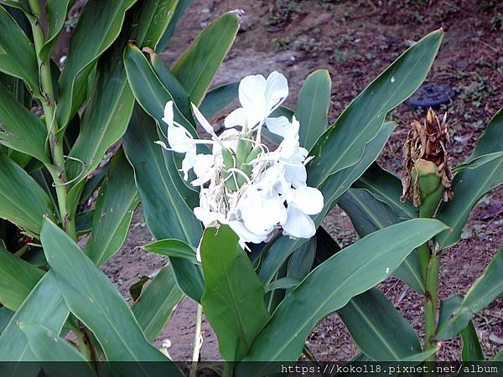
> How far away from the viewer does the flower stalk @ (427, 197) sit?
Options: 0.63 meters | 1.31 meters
1.31 meters
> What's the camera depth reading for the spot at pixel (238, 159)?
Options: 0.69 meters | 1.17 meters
1.17 meters
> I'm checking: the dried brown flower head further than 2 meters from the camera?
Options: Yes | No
No
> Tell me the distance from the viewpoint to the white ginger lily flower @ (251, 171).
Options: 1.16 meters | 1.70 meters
1.16 meters
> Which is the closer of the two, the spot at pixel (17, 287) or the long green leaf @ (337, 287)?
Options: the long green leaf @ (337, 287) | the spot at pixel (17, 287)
the long green leaf @ (337, 287)
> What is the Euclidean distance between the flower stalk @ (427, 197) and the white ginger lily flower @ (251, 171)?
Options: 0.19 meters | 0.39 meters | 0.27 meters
0.27 meters
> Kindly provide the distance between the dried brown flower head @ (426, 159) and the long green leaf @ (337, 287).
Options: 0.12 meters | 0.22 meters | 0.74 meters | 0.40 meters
0.22 meters
